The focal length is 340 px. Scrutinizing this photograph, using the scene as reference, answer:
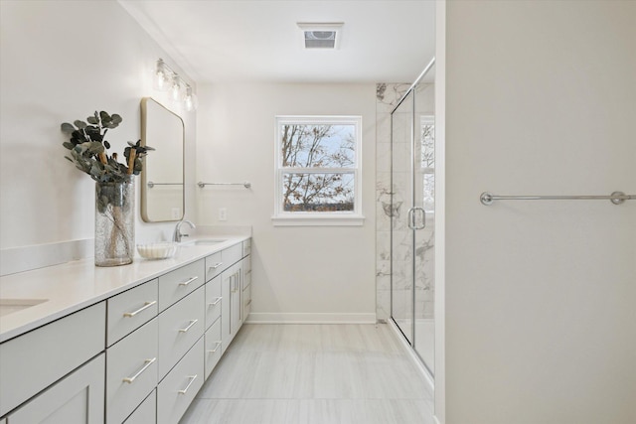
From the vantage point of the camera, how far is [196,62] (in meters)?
2.86

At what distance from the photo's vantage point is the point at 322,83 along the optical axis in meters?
3.35

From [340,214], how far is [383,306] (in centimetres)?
99

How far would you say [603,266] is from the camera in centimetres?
156

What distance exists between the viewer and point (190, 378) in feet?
5.75

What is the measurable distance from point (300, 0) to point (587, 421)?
8.72 ft

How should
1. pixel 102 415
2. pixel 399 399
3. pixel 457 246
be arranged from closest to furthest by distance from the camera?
1. pixel 102 415
2. pixel 457 246
3. pixel 399 399

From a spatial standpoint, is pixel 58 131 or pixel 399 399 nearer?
pixel 58 131

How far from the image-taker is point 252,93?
335cm

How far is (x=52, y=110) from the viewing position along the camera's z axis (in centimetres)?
153

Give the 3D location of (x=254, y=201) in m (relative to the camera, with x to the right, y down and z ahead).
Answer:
(-0.62, -0.11, 3.35)

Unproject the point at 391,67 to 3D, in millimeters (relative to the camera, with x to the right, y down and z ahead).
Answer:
(637, -1265, 2979)

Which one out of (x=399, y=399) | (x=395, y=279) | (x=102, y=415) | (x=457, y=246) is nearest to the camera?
(x=102, y=415)

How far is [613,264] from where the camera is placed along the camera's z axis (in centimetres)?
156

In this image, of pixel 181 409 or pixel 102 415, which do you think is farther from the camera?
pixel 181 409

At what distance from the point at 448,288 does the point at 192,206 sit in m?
2.51

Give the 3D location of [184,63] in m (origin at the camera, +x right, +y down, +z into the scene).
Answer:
(-1.12, -1.25, 2.88)

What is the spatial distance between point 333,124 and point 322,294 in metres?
1.70

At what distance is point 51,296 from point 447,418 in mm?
1630

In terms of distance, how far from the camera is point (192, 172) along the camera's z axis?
3.25m

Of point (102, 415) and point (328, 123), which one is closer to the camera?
point (102, 415)

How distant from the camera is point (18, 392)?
75 centimetres

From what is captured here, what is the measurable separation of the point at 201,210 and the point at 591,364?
308cm
